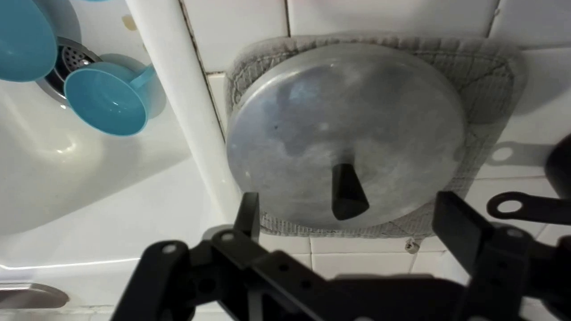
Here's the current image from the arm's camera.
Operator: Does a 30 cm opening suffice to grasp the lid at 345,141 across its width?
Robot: Yes.
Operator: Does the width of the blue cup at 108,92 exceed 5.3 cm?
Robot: Yes.
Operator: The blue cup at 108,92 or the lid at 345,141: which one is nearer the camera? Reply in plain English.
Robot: The lid is nearer.
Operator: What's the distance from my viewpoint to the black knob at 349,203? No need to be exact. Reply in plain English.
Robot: Its depth is about 19 cm.
